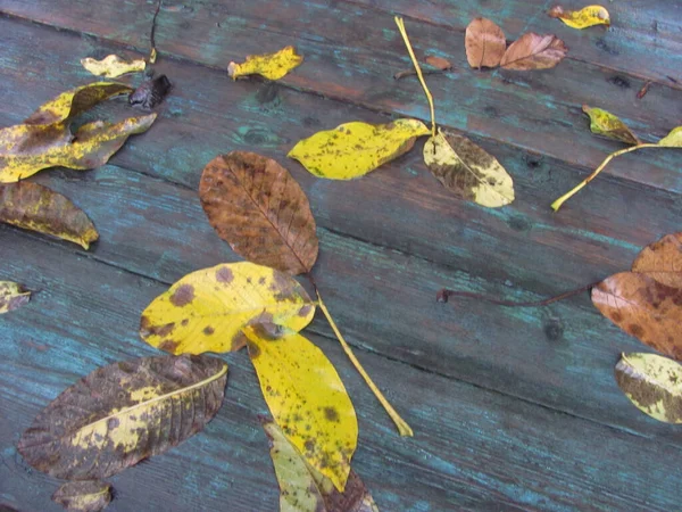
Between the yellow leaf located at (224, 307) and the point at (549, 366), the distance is 16.9 centimetres.
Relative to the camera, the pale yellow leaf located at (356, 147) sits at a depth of 41.0 centimetres.
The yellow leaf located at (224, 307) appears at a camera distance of 35.9 centimetres.
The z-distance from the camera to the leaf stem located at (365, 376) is 36.2 centimetres.
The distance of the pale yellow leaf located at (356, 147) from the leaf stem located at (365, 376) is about 13.2 centimetres.
